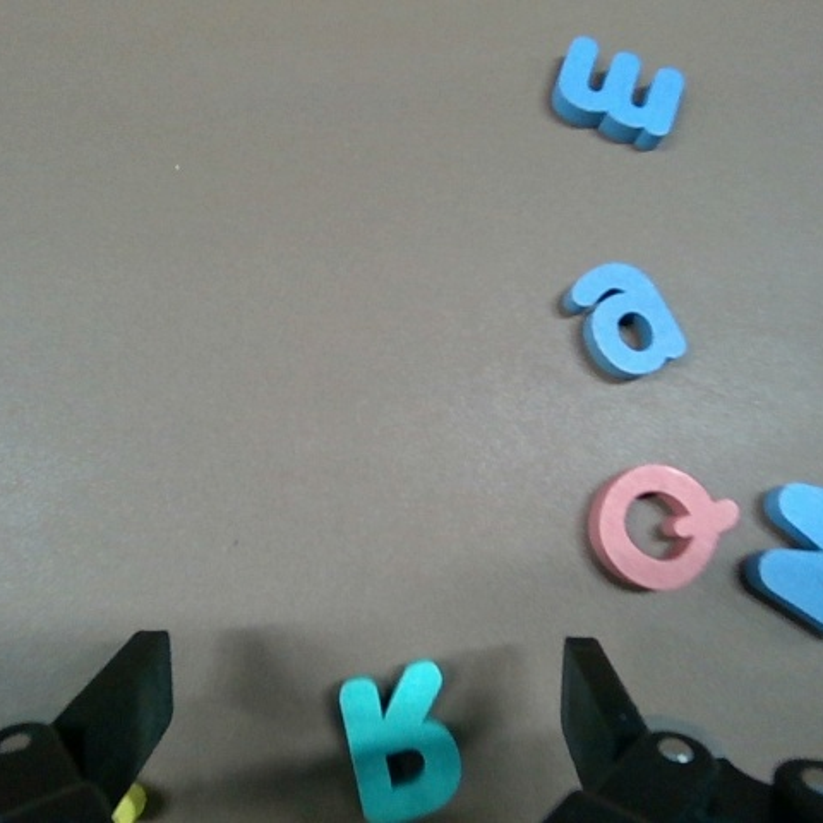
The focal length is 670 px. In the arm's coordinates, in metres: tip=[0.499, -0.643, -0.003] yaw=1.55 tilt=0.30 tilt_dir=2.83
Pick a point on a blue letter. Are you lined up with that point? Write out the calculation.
Blue letter: pixel (379, 736)
Where the gripper would land: (367, 667)
Gap right in the picture ≈ 0.002 m
Gap up in the picture ≈ -0.015 m
Picture right, in the arm's axes = (cos(yaw), sin(yaw)) = (cos(1.55), sin(1.55)) = (0.021, 1.000)
Picture up, in the arm's axes = (-sin(yaw), cos(yaw)) = (-1.000, 0.021)
Move = gap right × picture right + gap up × picture up = 0.002 × (0.021, 1.000) + (-0.015) × (-1.000, 0.021) = (0.015, 0.002) m
New position = tip + move = (0.499, -0.643) + (0.015, 0.002) = (0.514, -0.641) m
Length of the move = √(0.015² + 0.002²) = 0.015 m
Lined up (within 0.02 m)? 0.015 < 0.02, so yes
